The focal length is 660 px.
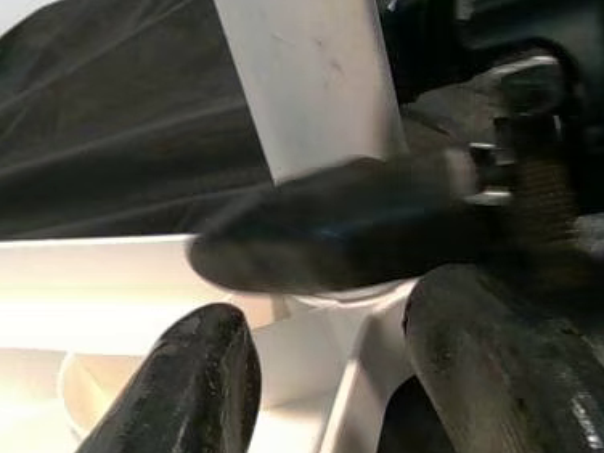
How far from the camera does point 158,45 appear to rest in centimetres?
42.4

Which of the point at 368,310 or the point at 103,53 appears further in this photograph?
the point at 103,53

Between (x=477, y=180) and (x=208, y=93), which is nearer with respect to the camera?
(x=477, y=180)

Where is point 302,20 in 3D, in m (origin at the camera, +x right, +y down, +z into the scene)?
(0.000, -0.042, 0.132)

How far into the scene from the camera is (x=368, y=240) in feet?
0.422

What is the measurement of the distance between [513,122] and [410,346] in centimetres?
5.5

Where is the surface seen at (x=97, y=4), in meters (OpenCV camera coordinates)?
(-0.164, -0.178, 0.518)

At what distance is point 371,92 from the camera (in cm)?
14.2

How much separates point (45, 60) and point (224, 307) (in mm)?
438

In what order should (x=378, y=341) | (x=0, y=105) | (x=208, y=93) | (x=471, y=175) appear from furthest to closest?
(x=0, y=105)
(x=208, y=93)
(x=378, y=341)
(x=471, y=175)

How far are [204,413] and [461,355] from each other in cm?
3.3

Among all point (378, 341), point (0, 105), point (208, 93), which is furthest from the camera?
point (0, 105)

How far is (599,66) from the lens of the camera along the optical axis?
0.130m

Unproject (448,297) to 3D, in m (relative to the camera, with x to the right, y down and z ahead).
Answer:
(0.020, 0.010, 0.090)

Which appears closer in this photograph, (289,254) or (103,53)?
(289,254)

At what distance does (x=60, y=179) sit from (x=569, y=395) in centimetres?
31.5

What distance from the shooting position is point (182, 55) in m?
0.401

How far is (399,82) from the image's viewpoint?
160mm

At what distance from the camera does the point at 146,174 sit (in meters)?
0.315

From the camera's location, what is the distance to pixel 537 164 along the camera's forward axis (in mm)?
132

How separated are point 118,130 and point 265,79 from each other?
0.229 m

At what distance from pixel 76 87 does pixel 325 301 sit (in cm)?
31.8

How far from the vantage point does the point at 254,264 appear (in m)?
0.141
